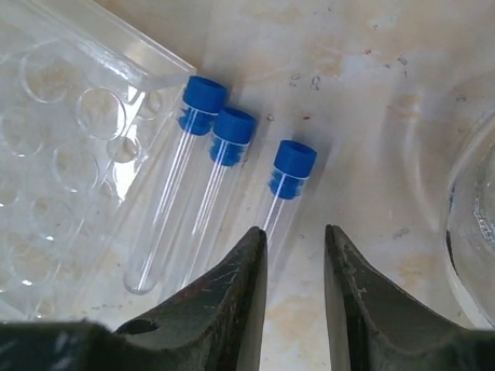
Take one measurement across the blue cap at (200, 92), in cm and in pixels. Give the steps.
Physical size ≈ 1.3 cm
Endpoints: (186, 87), (224, 102)
Apparent size = √((224 - 186)² + (102 - 87)²) = 41 px
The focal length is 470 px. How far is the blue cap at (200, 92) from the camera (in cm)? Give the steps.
Depth = focal length · physical size / apparent size = 470 · 1.3 / 41 = 14.9 cm
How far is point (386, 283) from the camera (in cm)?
10.0
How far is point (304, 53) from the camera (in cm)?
15.1
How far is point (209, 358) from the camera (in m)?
0.06
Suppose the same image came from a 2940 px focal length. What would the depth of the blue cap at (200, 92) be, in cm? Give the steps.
Depth = focal length · physical size / apparent size = 2940 · 1.3 / 41 = 93.2 cm
